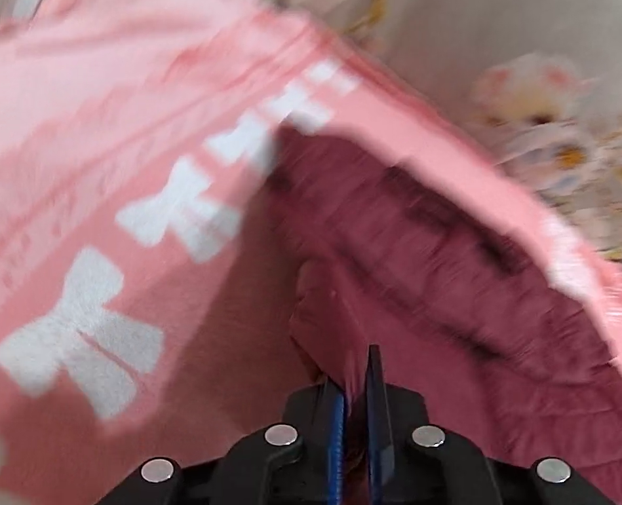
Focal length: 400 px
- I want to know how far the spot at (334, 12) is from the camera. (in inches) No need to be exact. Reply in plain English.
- Approximately 25 in.
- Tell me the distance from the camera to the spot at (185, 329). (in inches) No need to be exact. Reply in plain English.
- I'd say 11 in.
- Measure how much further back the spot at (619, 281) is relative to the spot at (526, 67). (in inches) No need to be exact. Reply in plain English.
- Roughly 8 in farther from the camera.
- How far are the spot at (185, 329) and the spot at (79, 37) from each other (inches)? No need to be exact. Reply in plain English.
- roughly 15 in
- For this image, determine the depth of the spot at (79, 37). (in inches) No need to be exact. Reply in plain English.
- Roughly 15 in.
